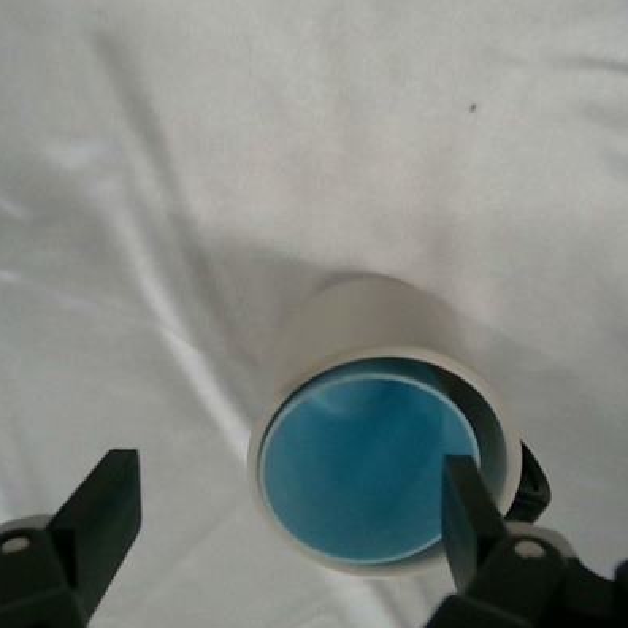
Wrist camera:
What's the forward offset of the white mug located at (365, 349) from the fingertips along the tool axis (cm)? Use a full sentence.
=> The gripper's remaining advance to be level with the white mug located at (365, 349) is 3.8 centimetres.
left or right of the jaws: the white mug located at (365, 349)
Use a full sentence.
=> With respect to the fingers, the white mug located at (365, 349) is located on the right.
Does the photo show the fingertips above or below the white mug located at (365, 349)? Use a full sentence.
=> In the photo, the fingertips are below the white mug located at (365, 349).
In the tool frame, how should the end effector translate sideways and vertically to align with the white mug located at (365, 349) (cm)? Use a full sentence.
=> The alignment correction needed for the white mug located at (365, 349) in gripper coordinates is 2.2 centimetres to the right and 3.0 centimetres up.
